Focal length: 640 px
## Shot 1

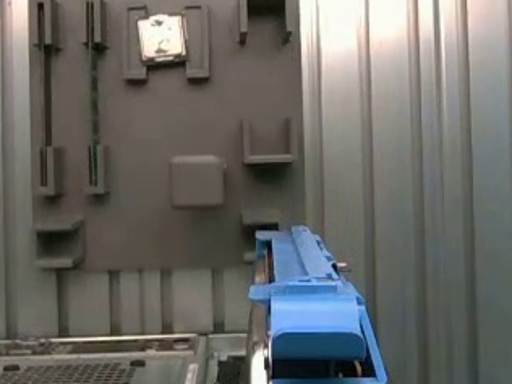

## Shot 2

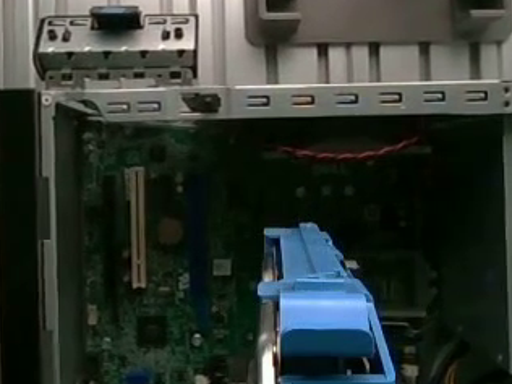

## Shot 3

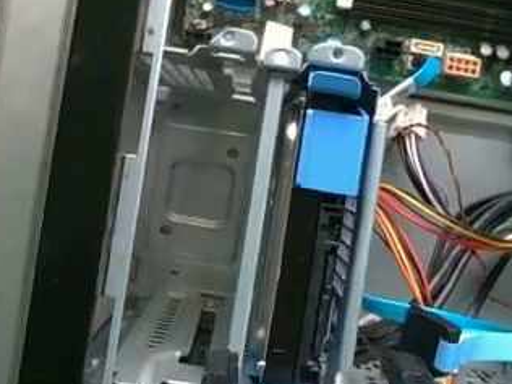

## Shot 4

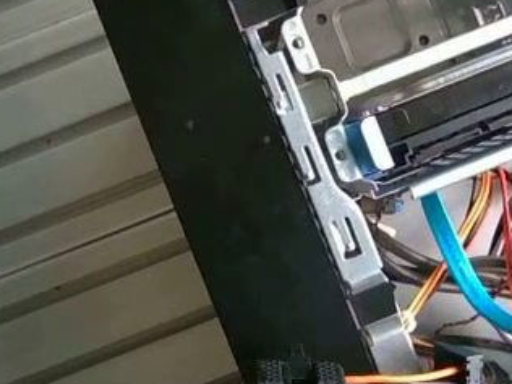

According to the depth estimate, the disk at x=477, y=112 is 7.8 inches from the camera.
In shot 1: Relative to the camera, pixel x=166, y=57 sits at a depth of 18.7 inches.
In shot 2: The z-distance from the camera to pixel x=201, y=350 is 18.7 inches.
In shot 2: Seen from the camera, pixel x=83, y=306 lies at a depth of 18.5 inches.
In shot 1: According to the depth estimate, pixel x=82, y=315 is 19.7 inches from the camera.
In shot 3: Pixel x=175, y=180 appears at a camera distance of 14.4 inches.
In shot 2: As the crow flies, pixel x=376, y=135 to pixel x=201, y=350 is 9.0 inches.
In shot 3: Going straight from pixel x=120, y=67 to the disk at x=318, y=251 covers 3.4 inches.
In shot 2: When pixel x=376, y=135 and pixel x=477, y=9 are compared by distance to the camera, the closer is pixel x=376, y=135.
